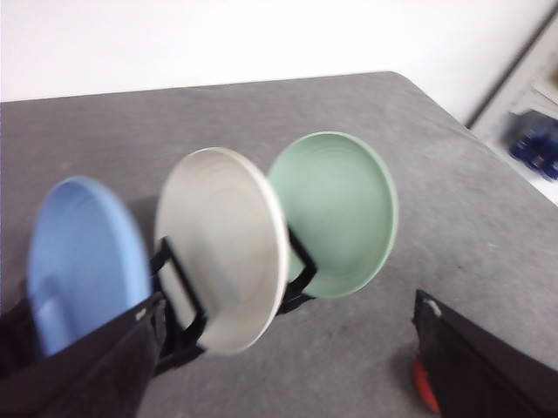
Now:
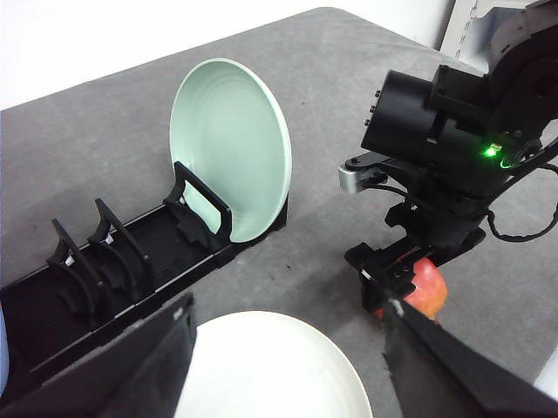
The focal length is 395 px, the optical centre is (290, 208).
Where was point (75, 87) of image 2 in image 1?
[165, 90]
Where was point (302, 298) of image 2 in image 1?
[354, 361]
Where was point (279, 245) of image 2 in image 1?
[337, 304]
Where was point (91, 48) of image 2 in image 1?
[191, 59]
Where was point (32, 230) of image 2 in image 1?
hidden
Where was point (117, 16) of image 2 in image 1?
[224, 38]
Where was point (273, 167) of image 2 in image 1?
[367, 243]
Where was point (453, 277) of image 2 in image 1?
hidden
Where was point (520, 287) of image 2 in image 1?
hidden
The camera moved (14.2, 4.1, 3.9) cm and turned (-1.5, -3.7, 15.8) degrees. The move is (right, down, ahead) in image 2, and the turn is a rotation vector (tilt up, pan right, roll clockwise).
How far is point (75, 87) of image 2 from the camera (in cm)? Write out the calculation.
Match in image 1: (165, 90)
Lens distortion: small
Corrected for the turn = (165, 90) rotated by (1.5, 3.7, -15.8) degrees = (163, 116)
Disparity in x = 163 − 75 = 88 px
Pixels from centre = 163 − 290 = -127 px
Depth = (focal length × move right − pixels from centre × move ahead) / disparity = (395 × 14.2 − (-127) × 3.9) / 88 = (5609 − (-495.3)) / 88 = 6104.3 / 88 = 69.4 cm
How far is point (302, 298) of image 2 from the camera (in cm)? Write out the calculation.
Match in image 1: (354, 361)
Lens distortion: small
Corrected for the turn = (354, 361) rotated by (1.5, 3.7, -15.8) degrees = (418, 325)
Disparity in x = 418 − 302 = 116 px
Pixels from centre = 418 − 290 = 128 px
Depth = (focal length × move right − pixels from centre × move ahead) / disparity = (395 × 14.2 − 128 × 3.9) / 116 = (5609 − 499.2) / 116 = 5109.8 / 116 = 44.1 cm
